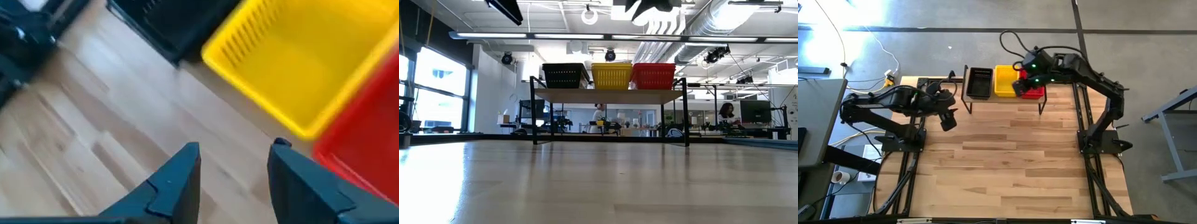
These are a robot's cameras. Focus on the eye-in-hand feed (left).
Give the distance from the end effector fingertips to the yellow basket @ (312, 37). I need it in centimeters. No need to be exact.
Approximately 26 cm.
